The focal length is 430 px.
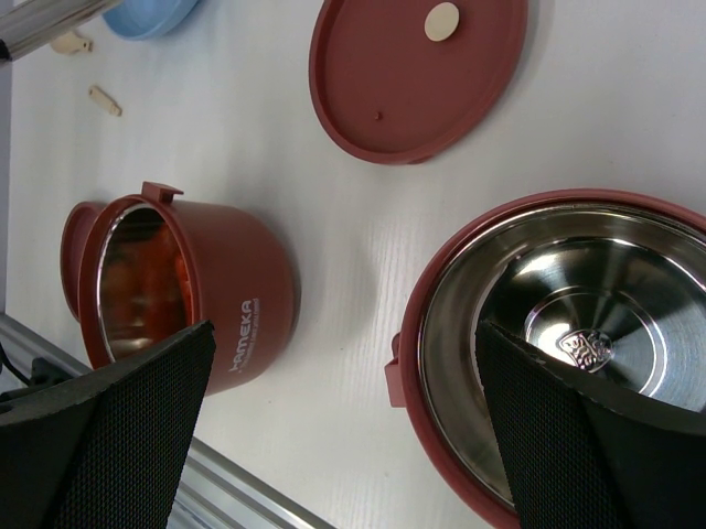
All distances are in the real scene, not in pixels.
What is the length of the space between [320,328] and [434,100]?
0.171 metres

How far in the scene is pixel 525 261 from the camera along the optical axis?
0.723 ft

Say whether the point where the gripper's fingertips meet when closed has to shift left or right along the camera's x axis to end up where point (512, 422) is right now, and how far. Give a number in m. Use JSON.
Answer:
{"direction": "right", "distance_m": 0.047}

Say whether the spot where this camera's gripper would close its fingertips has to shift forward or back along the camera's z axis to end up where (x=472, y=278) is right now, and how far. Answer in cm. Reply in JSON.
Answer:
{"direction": "forward", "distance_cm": 6.5}

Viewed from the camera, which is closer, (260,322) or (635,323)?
(635,323)

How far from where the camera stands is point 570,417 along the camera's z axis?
86 millimetres

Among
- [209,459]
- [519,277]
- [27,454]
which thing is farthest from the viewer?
[209,459]

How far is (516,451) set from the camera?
0.372 feet

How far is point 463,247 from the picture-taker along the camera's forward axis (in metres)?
0.191

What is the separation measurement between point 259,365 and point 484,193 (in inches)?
7.45

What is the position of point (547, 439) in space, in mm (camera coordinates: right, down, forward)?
(44, 38, 96)

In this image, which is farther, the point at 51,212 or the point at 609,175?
the point at 51,212

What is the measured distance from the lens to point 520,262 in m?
0.221

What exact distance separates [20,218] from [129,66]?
1.133 ft

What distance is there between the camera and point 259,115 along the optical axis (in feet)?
1.128

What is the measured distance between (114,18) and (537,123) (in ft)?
1.406

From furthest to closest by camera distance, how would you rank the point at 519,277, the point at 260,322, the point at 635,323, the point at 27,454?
the point at 260,322 > the point at 519,277 > the point at 635,323 > the point at 27,454

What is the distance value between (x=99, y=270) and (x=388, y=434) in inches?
9.61

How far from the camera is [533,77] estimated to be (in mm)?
228

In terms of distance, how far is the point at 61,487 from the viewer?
7.0cm

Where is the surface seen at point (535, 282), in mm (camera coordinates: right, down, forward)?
(94, 7, 221)

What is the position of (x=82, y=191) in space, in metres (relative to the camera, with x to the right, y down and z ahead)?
(-0.328, -0.093, 0.518)

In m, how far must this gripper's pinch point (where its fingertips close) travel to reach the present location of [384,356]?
0.144

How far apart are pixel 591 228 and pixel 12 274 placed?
787mm

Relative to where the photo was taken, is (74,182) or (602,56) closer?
(602,56)

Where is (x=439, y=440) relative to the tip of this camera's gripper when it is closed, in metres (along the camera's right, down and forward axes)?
(0.044, 0.060, 0.051)

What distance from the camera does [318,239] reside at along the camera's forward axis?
314 millimetres
